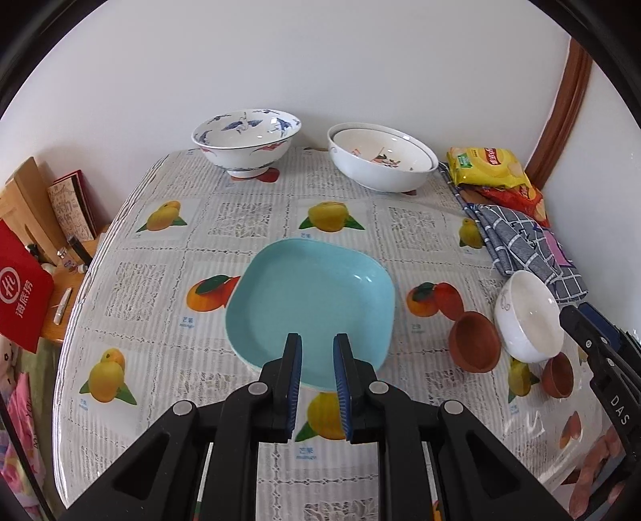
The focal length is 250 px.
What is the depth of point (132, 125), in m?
0.353
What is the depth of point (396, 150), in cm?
42.5
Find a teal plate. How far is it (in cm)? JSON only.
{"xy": [317, 290], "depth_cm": 25.5}
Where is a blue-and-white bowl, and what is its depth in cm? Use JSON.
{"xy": [234, 134], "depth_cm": 39.5}
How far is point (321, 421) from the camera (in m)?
0.192
